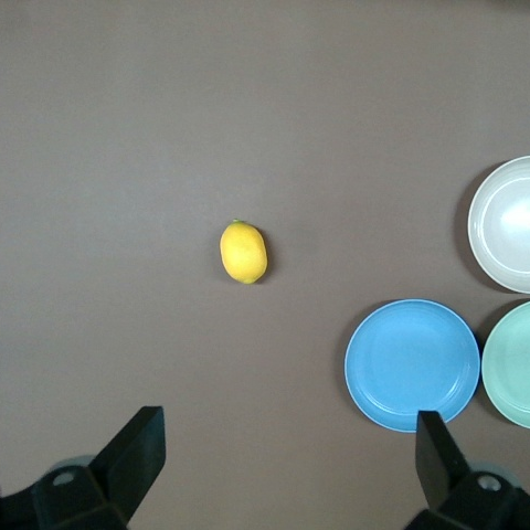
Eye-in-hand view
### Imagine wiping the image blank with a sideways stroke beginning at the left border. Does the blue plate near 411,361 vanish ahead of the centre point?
no

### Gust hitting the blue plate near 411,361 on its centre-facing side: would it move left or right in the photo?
right

